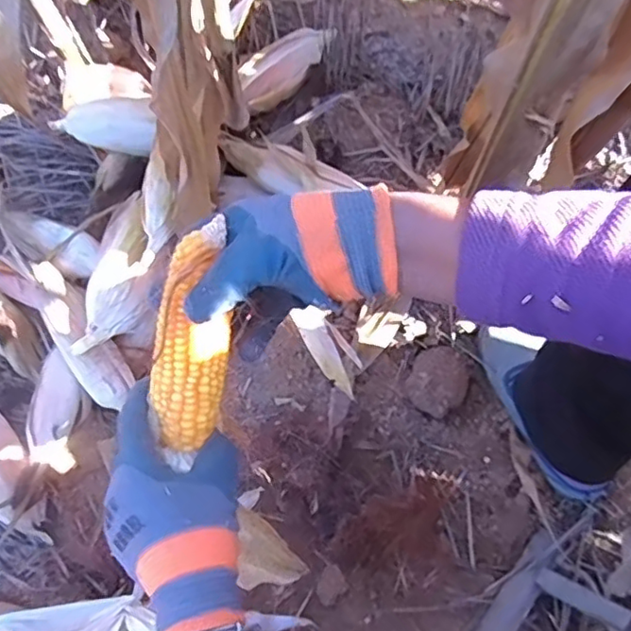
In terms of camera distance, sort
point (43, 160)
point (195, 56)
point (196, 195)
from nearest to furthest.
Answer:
point (195, 56) < point (196, 195) < point (43, 160)

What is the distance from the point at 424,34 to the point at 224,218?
65.9 cm

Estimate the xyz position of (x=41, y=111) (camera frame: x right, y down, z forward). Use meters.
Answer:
(-0.435, -0.322, 0.934)

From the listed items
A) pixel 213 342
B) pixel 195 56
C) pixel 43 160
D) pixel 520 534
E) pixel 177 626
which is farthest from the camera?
pixel 43 160

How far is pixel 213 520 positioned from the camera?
34.7 cm

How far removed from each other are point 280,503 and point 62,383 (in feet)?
1.022

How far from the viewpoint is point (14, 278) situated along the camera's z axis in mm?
805

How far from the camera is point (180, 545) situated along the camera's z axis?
335 millimetres

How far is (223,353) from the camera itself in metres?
0.373

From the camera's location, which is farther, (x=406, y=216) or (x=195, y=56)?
(x=195, y=56)

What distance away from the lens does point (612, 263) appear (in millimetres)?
311

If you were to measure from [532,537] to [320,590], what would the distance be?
0.893 feet

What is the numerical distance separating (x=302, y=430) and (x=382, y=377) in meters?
0.123

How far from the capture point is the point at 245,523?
1.524ft

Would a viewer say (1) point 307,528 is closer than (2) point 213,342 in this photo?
No

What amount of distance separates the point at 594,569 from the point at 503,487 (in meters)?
0.145

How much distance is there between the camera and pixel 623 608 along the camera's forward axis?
2.145 ft

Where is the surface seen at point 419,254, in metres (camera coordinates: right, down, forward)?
(0.059, -0.034, 0.346)

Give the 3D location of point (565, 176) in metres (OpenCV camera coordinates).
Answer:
(0.217, -0.121, 0.538)

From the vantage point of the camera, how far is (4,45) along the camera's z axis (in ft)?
1.650

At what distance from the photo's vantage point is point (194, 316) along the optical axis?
343 mm

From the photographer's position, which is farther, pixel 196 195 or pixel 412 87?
pixel 412 87

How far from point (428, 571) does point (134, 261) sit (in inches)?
20.55
